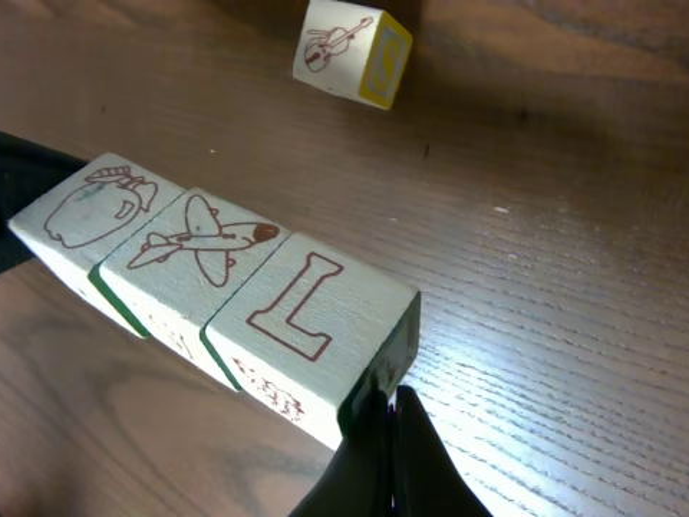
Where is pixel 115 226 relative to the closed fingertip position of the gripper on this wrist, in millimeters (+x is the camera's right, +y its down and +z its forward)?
(-58, -42, 12)

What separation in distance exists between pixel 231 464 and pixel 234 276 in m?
0.20

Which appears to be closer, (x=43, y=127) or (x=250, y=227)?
(x=250, y=227)

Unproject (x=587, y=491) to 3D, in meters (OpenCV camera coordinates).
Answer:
(0.090, 0.086, 0.164)

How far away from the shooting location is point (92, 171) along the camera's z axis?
11.9 cm

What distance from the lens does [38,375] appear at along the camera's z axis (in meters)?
0.34

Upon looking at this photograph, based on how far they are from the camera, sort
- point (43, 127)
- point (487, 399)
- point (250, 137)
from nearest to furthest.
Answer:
point (487, 399) → point (250, 137) → point (43, 127)

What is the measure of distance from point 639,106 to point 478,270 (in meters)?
0.08

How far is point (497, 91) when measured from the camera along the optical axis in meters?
0.17

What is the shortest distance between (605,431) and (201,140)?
221 millimetres

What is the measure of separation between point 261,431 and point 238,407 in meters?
0.02

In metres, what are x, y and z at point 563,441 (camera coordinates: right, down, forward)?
(0.081, 0.068, 0.167)

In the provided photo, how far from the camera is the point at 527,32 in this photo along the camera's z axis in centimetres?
16.1

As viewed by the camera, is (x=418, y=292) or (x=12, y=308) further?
(x=12, y=308)

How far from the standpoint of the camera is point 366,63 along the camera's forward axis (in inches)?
6.33

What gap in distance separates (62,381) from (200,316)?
292 millimetres

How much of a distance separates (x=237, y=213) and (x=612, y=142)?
0.414ft

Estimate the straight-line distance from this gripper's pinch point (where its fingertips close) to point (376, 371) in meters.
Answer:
0.02

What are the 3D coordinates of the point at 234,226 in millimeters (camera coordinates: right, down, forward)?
(-24, -7, 103)

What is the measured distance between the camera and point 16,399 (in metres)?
0.35

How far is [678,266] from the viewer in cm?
14.4

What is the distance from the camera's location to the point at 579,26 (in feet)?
0.50

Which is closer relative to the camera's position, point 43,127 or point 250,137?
point 250,137

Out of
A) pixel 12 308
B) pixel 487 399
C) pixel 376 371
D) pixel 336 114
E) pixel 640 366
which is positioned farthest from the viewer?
pixel 12 308

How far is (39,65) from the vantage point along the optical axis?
30.3 cm

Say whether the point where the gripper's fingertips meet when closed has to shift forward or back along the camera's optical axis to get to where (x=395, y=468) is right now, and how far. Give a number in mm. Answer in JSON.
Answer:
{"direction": "back", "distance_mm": 27}

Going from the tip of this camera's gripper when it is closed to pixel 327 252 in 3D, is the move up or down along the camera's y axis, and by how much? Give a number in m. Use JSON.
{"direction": "up", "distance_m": 0.036}
